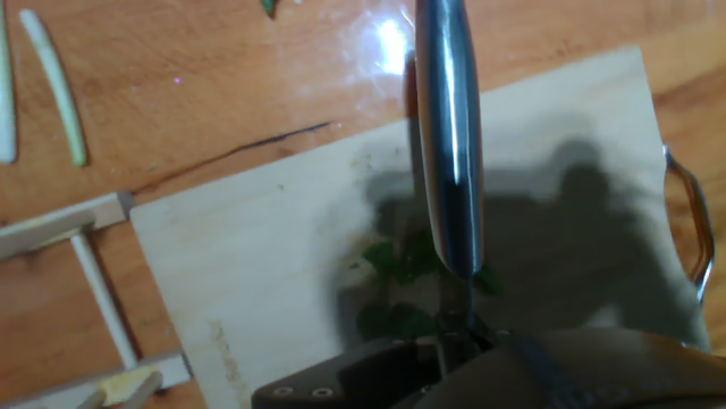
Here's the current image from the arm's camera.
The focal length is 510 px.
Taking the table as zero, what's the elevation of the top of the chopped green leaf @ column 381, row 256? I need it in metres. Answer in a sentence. Its top is 0.016 metres up.
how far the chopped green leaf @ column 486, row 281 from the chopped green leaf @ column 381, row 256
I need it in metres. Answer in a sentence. They're about 0.069 metres apart.
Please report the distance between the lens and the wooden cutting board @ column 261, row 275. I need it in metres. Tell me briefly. Around 0.337 metres.
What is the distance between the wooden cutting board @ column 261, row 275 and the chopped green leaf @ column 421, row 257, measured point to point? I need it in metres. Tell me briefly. Looks like 0.106 metres.
